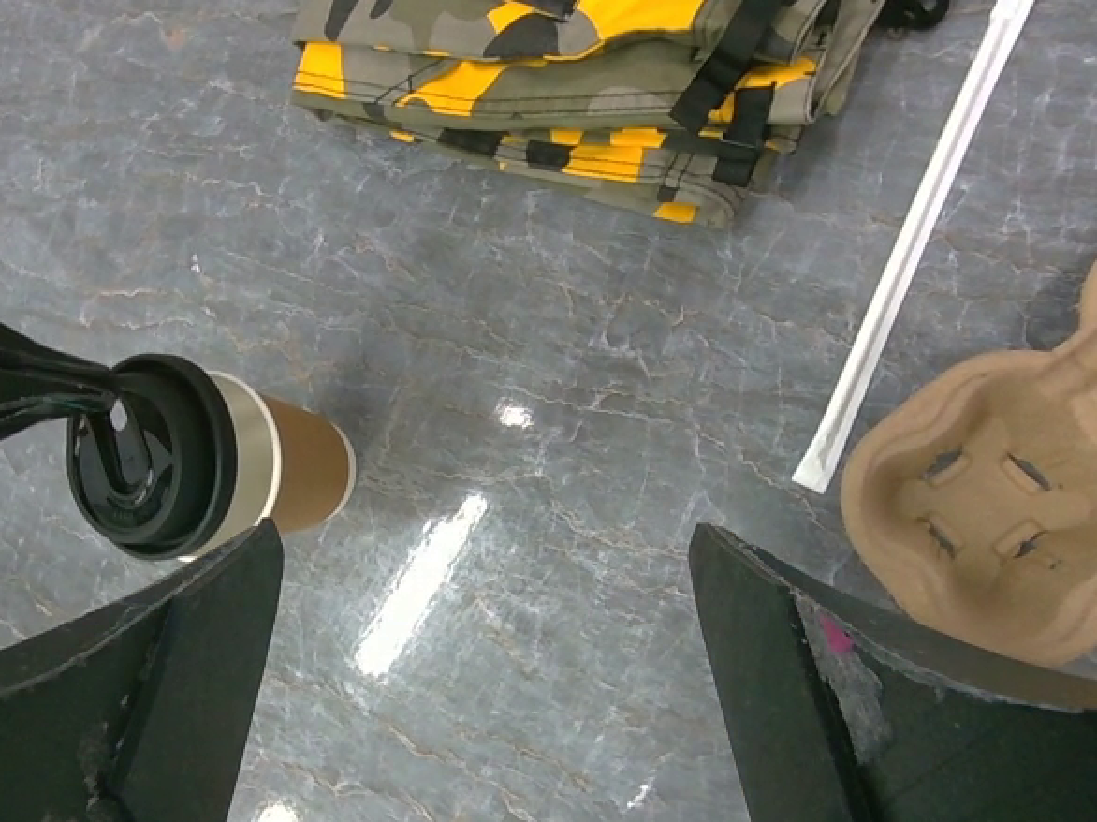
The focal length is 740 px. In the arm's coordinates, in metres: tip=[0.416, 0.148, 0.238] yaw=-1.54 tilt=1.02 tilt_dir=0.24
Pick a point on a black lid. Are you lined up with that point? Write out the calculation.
Black lid: pixel (150, 480)
Spot straight below the gripper: (634, 535)
Offset right in the picture ≈ -0.174 m
Offset up in the picture ≈ 0.023 m
Picture right, in the arm's axes = (cos(yaw), sin(yaw)) = (cos(-1.54), sin(-1.54)) = (0.031, -1.000)
Picture up, in the arm's axes = (-sin(yaw), cos(yaw)) = (1.000, 0.031)
Move = offset right × picture right + offset up × picture up = -0.174 × (0.031, -1.000) + 0.023 × (1.000, 0.031) = (0.018, 0.175) m
Goal = tip + move = (0.416, 0.148) + (0.018, 0.175) = (0.434, 0.323) m
Distance to move = √(0.018² + 0.175²) = 0.176 m
Lined up (within 0.02 m)? 0.176 ≥ 0.02, so no
